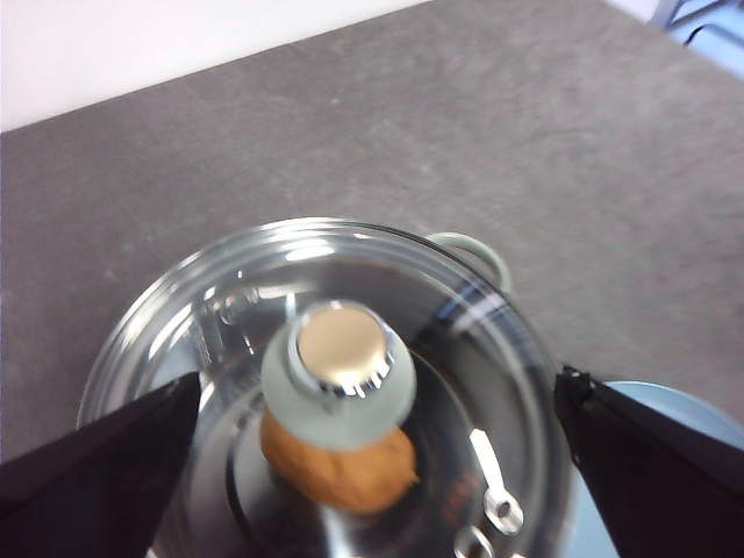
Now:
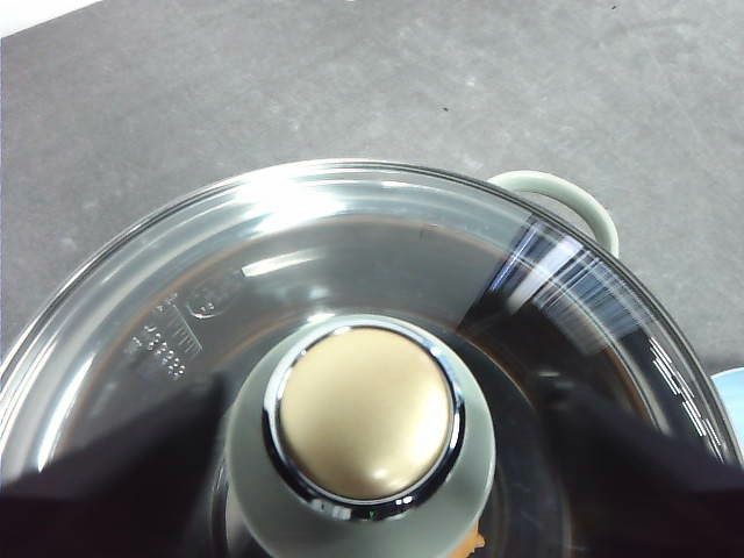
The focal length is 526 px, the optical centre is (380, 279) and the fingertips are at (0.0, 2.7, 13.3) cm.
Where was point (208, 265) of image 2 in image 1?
[237, 286]
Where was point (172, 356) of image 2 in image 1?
[206, 349]
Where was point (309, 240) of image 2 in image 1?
[305, 271]
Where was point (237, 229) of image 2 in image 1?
[258, 262]
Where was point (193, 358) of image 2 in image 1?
[218, 353]
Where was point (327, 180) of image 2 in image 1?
[318, 232]
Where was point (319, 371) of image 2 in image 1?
[317, 327]
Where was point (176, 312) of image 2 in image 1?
[213, 317]
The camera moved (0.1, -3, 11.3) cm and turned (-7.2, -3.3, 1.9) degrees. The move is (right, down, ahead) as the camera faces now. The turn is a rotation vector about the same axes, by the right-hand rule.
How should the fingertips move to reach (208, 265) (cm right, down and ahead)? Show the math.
Same point in image 1: (237, 286)
Lens distortion: small
Corrected for the turn = (237, 286) rotated by (7.2, 3.3, -1.9) degrees = (268, 224)
Disparity in x = 268 − 208 = 60 px
Pixels from centre = 268 − 380 = -112 px
Depth = (focal length × move right − pixels from centre × move ahead) ÷ disparity = (526 × 0.1 − (-112) × 11.3) ÷ 60 = (52.6 − (-1265.6)) ÷ 60 = 1318.2 ÷ 60 = 22.0 cm
Right of the camera = (x − centre x) × depth ÷ focal length = (208 − 380) × 22.0 ÷ 526 = -7.2 cm
Down from the camera = (y − centre y) × depth ÷ focal length = (265 − 279) × 22.0 ÷ 526 = -0.6 cm
From the fingertips = (right, down, depth) − fingertips = (-7.2, -0.6, 22.0) − (0.0, 2.7, 13.3) = (-7.2, -3.3, 8.7) cm
Between the fingers? no
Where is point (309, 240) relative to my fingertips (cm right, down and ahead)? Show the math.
Same point in image 1: (305, 271)
Lens distortion: small
Corrected for the turn = (305, 271) rotated by (7.2, 3.3, -1.9) degrees = (334, 207)
Disparity in y = 207 − 240 = -33 px
Pixels from centre = 207 − 279 = -72 px
Depth = (focal length × move down − pixels from centre × move ahead) ÷ disparity = (526 × (-3) − (-72) × 11.3) ÷ (-33) = (-1578 − (-813.6)) ÷ (-33) = -764.4 ÷ (-33) = 23.2 cm
Right of the camera = (x − centre x) × depth ÷ focal length = (309 − 380) × 23.2 ÷ 526 = -3.1 cm
Down from the camera = (y − centre y) × depth ÷ focal length = (240 − 279) × 23.2 ÷ 526 = -1.7 cm
From the fingertips = (right, down, depth) − fingertips = (-3.1, -1.7, 23.2) − (0.0, 2.7, 13.3) = (-3.1, -4.4, 9.9) cm
Between the fingers? no
